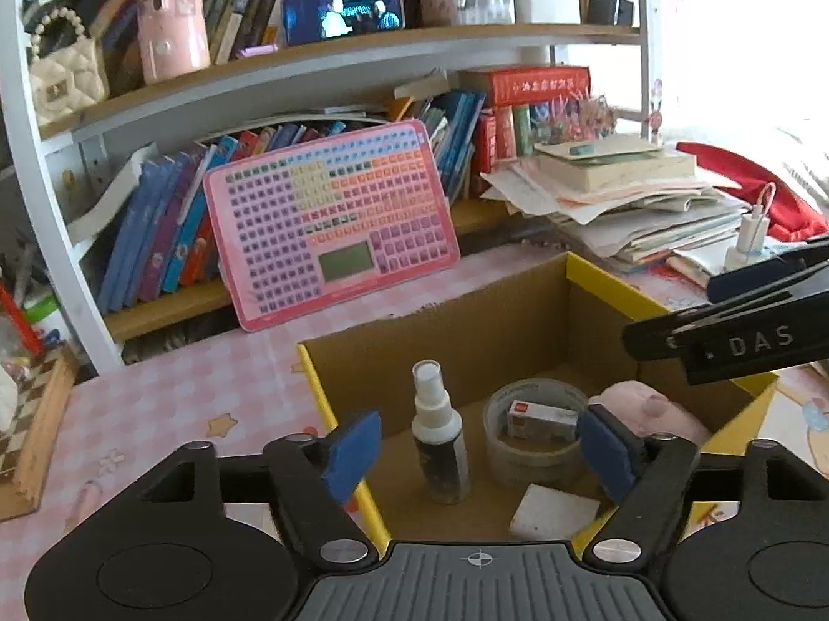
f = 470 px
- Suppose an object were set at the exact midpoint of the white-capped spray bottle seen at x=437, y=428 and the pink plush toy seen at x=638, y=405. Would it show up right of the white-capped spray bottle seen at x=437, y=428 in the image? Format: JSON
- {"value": "yes"}
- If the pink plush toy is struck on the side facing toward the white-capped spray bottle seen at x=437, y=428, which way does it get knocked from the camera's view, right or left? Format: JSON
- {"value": "right"}
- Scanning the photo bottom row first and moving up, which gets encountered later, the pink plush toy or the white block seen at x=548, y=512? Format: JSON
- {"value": "the pink plush toy"}
